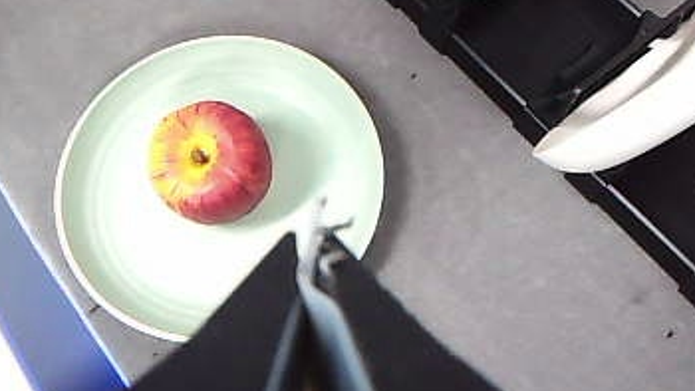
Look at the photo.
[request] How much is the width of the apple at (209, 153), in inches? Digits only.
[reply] 2.7
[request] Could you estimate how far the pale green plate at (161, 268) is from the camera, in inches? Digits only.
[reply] 21.1
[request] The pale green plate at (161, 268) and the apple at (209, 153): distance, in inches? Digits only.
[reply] 3.3
